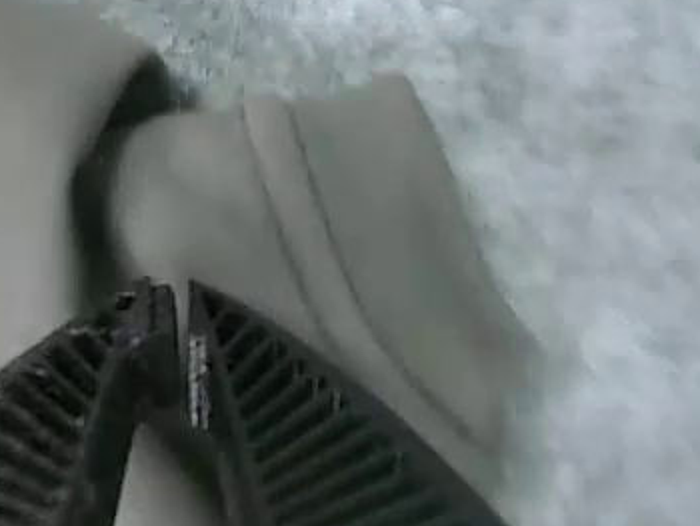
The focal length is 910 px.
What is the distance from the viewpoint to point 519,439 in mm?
185

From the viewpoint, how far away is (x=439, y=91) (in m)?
0.161

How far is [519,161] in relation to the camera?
0.167 m

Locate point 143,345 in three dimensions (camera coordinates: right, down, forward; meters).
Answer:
(-0.028, 0.011, 0.120)

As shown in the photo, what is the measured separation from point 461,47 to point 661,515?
10.2cm

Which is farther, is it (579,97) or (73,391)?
(579,97)

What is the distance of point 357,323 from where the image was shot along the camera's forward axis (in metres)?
0.154

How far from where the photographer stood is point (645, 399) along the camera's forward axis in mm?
185

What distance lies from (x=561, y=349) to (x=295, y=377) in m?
0.078

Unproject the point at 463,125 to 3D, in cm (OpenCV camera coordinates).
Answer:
(2.0, -2.5, 16.3)

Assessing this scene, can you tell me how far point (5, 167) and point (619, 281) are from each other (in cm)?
11.3

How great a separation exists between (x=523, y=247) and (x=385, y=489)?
0.279 feet

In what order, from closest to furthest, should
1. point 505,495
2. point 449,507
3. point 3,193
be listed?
point 449,507, point 3,193, point 505,495

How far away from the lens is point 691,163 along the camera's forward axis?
0.170m

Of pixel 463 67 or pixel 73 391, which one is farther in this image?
pixel 463 67

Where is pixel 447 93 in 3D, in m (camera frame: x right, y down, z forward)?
(0.017, -0.030, 0.161)

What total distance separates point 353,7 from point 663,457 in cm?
10.6

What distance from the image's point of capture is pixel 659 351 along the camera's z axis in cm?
18.2

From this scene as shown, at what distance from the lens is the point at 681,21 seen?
6.37 inches

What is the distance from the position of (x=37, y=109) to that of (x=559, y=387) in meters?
0.110

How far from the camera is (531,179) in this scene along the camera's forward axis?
16.8 cm

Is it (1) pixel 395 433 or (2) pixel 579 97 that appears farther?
(2) pixel 579 97

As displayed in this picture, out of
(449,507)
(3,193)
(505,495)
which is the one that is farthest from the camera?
(505,495)
